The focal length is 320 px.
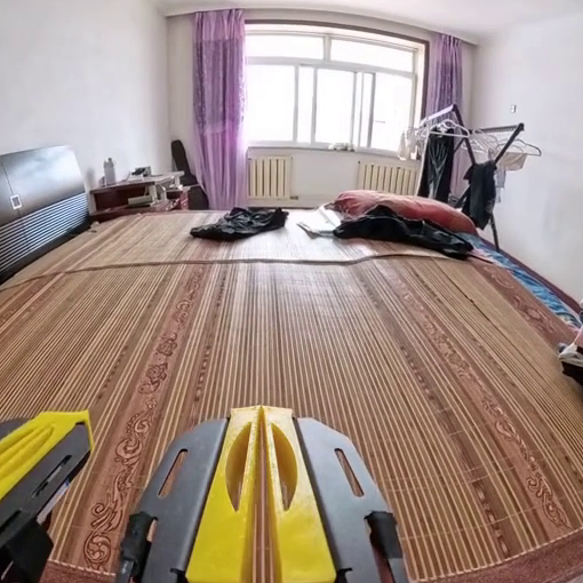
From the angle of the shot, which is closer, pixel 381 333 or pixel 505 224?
pixel 381 333

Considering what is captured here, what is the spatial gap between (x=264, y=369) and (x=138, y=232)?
155.3cm

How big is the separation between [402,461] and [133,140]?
167.92 inches

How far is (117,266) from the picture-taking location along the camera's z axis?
53.55 inches

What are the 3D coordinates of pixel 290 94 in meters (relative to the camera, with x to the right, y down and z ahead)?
(0.042, -3.325, 5.016)

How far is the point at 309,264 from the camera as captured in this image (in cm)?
138.5

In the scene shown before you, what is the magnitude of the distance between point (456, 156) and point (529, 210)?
1.255 metres

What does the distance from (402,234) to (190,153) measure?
4.523m

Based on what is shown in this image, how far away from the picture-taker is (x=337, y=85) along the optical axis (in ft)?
16.491

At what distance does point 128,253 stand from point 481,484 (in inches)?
66.23

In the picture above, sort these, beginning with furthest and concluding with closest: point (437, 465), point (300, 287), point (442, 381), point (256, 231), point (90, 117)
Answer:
point (90, 117) > point (256, 231) > point (300, 287) > point (442, 381) > point (437, 465)

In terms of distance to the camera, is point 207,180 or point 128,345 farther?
point 207,180

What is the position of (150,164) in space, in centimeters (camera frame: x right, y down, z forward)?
(-187.4, -183.4, 410.3)

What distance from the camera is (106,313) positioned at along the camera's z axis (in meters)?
0.972

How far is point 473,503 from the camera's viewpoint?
43.1cm

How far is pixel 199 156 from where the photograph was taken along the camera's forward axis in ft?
16.390

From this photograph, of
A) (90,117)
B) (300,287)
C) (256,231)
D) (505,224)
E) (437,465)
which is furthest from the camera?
(505,224)

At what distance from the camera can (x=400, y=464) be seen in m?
0.517

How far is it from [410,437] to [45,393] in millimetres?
861

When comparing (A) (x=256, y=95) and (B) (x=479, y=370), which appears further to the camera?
(A) (x=256, y=95)

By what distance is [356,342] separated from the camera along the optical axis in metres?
0.881

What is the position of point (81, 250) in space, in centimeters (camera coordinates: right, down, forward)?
(-120.4, -29.3, 165.6)

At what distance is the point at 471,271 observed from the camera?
1376mm
